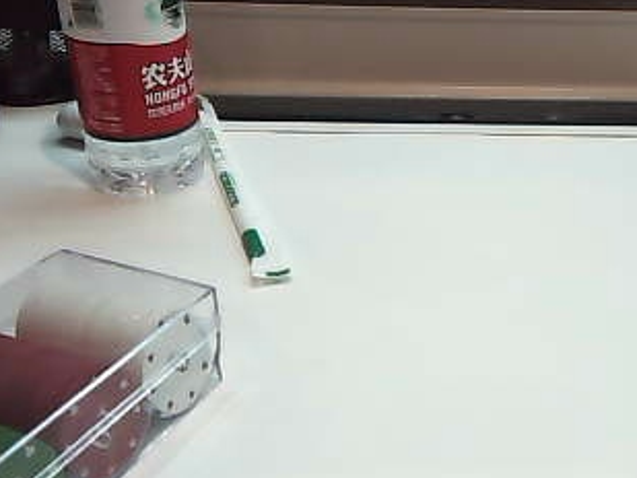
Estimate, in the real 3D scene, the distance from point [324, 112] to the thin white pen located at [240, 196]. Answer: A straight line from point [324, 112] to the thin white pen located at [240, 196] would be 154 millimeters long.
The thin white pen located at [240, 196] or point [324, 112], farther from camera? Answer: Of the thin white pen located at [240, 196] and point [324, 112], the more distant from the viewpoint is point [324, 112].
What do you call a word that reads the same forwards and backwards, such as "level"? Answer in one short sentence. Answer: Such a word is called a palindrome.
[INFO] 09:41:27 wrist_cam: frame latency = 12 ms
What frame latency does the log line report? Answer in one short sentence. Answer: The reported frame latency is 12 ms.
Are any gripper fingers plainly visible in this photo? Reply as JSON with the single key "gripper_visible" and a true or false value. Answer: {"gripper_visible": false}
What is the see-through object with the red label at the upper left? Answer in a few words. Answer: A plastic water bottle
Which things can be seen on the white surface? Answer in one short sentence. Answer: There is a water bottle, a thin white and green stick-shaped packet, a clear box holding coloured cylinders, and part of a dark object.
